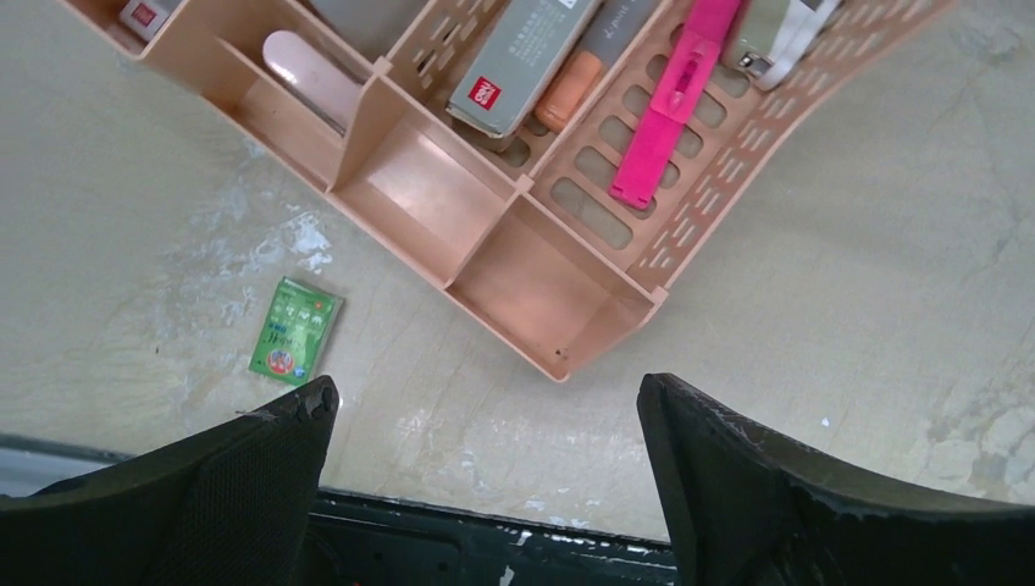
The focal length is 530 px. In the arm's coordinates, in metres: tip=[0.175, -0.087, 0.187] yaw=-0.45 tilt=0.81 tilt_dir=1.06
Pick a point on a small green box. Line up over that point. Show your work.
Small green box: at (303, 308)
Going straight down, the gripper lands at: (492, 337)
Offset right in the image ≈ -0.108 m
Offset up in the image ≈ 0.014 m
Image right, in the arm's axes = (cos(yaw), sin(yaw)) = (cos(-0.45), sin(-0.45)) = (0.900, -0.435)
Image up, in the arm's axes = (-sin(yaw), cos(yaw)) = (0.435, 0.900)
Move = offset right × image right + offset up × image up = -0.108 × (0.900, -0.435) + 0.014 × (0.435, 0.900) = (-0.091, 0.060) m
Goal = tip + move = (0.175, -0.087) + (-0.091, 0.060) = (0.084, -0.027) m
Length of the move = √((-0.091)² + 0.060²) = 0.109 m
Lined up already (within 0.02 m)? 0.109 ≥ 0.02, so no
